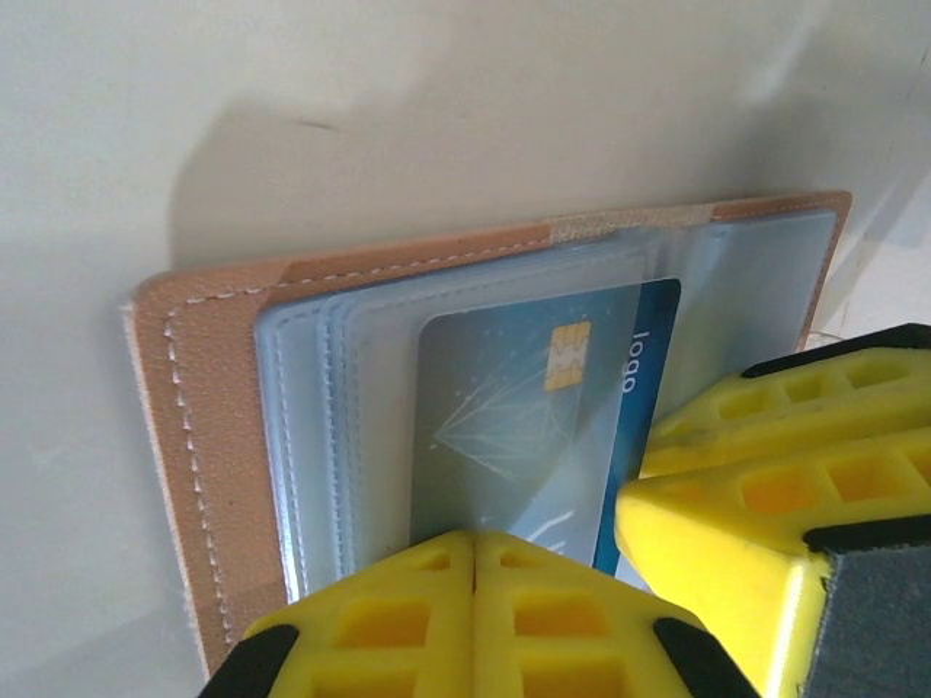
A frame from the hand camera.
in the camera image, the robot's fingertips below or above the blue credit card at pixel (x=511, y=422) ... Below
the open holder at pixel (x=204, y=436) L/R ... Left
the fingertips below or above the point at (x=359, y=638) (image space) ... Above
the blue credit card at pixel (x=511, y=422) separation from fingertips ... 2.5 centimeters
